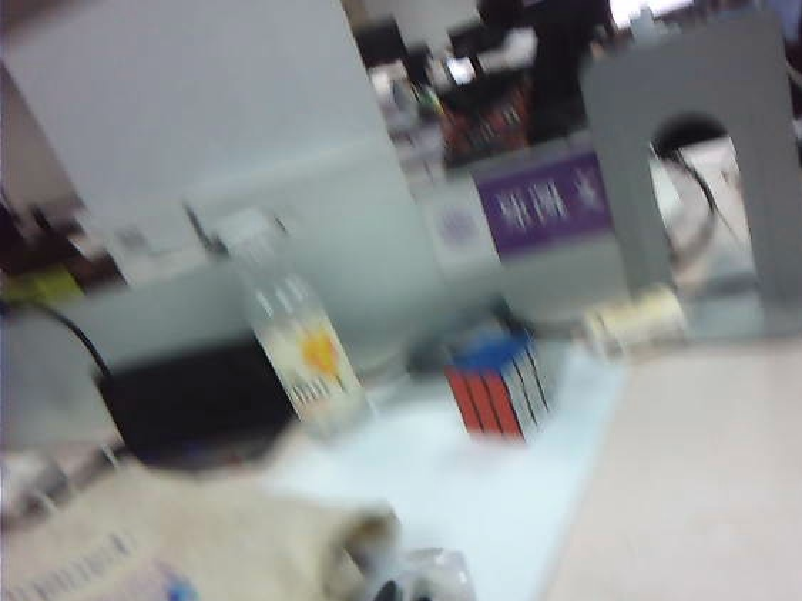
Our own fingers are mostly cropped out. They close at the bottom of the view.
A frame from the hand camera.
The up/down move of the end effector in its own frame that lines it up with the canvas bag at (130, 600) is 309 mm down.
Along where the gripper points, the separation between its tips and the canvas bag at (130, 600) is 224 mm.
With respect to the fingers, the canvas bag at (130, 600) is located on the left.
